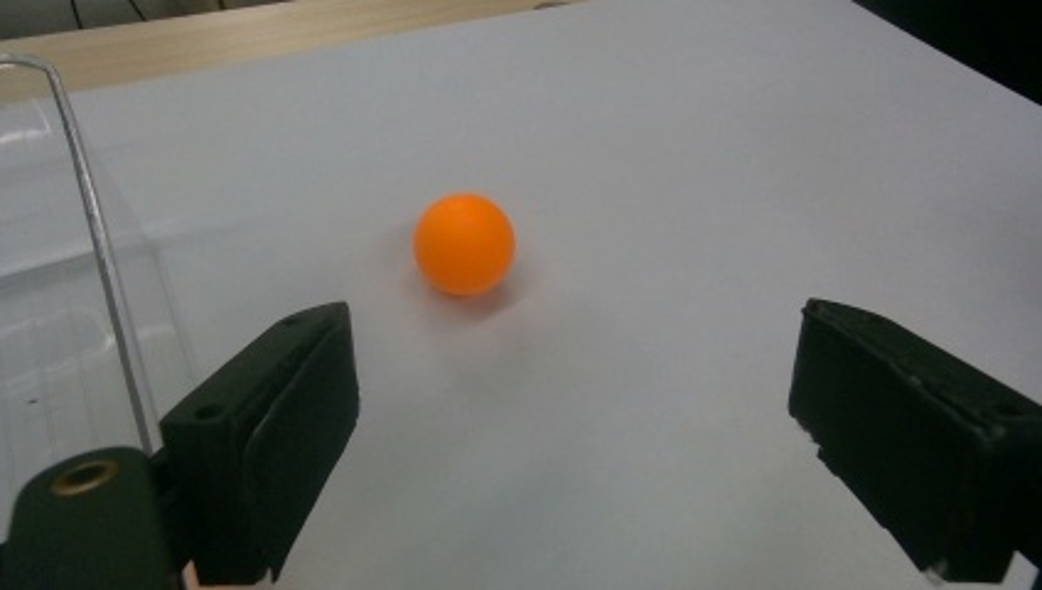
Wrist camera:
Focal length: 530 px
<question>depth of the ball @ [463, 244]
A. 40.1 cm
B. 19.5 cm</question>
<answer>B</answer>
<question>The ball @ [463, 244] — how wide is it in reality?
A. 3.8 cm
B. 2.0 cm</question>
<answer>A</answer>
